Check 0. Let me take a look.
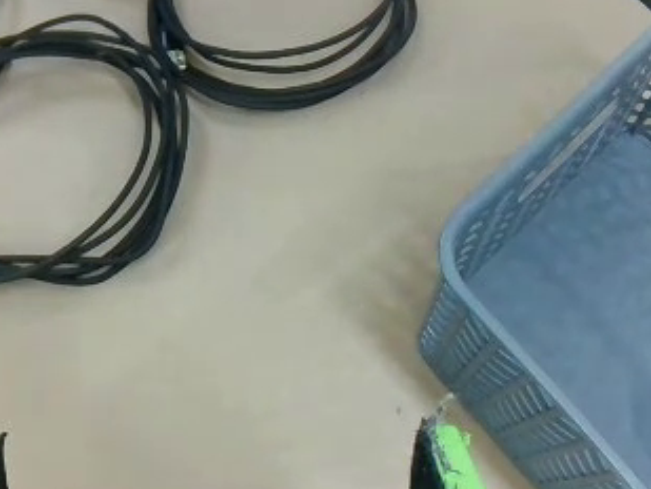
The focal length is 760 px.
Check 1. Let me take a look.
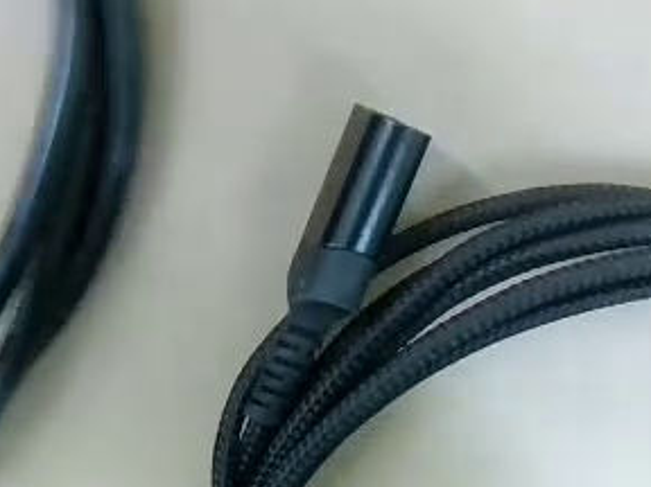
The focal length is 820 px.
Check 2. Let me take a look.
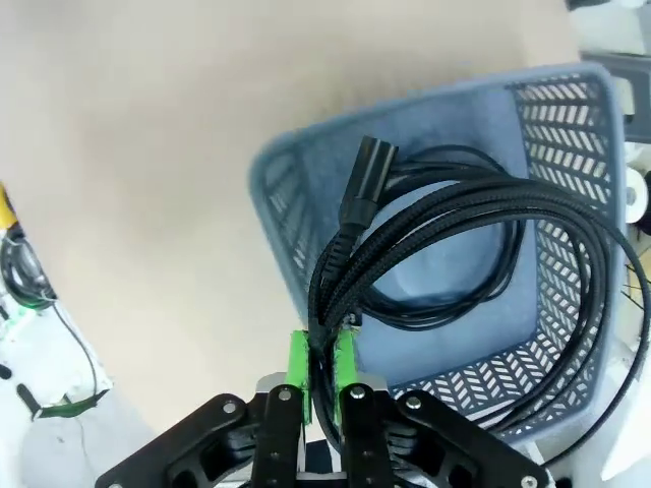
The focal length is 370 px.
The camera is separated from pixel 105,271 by 33 centimetres.
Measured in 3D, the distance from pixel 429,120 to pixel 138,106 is 24 centimetres.
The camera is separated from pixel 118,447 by 165 centimetres.
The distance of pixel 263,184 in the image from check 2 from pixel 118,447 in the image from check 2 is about 219 centimetres.
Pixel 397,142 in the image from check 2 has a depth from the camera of 29 centimetres.
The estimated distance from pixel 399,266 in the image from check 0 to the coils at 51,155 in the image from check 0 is 21 centimetres.
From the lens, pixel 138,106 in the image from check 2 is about 27 centimetres away.
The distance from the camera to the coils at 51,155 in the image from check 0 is 43 centimetres.
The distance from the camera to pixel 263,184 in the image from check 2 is 18 centimetres.
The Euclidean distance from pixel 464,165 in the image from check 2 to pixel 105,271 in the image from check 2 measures 35 centimetres.
